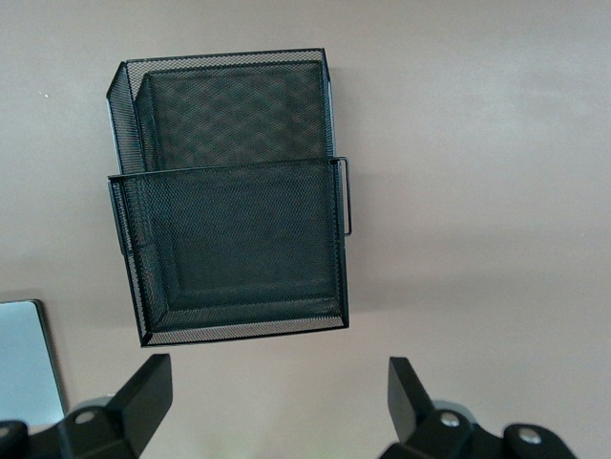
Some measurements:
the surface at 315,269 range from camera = 22.6 inches.
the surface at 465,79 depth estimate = 21.0 inches.
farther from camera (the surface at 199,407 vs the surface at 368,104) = The surface at 199,407.
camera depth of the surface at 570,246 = 23.4 inches.
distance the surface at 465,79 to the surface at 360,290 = 13.8 inches.
